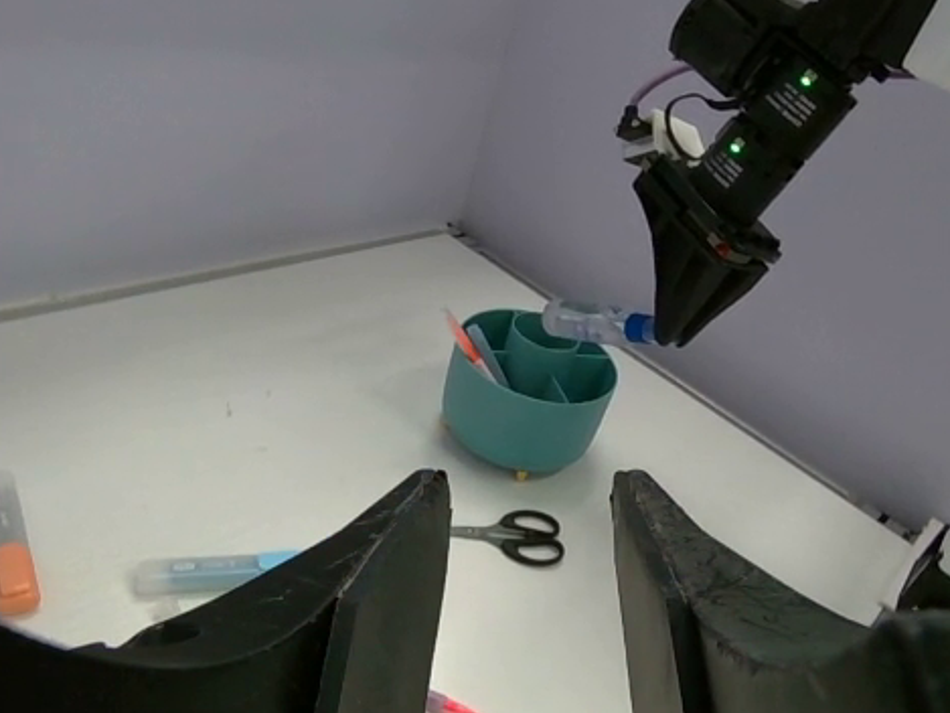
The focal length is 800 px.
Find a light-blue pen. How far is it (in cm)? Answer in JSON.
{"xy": [173, 576], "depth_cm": 50.9}
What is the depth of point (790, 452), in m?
0.931
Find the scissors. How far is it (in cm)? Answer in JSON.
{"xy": [523, 535], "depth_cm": 65.0}
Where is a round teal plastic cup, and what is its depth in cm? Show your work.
Position in the image: (533, 426)
Edges: (449, 362), (601, 425)
Apparent span = √((601 - 449)² + (425 - 362)²) = 165 px
Physical span ≈ 14.3 cm
Depth = focal length · physical span / apparent span = 800 · 14.3 / 165 = 69.3 cm
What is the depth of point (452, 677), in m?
0.522
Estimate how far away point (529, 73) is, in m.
1.005
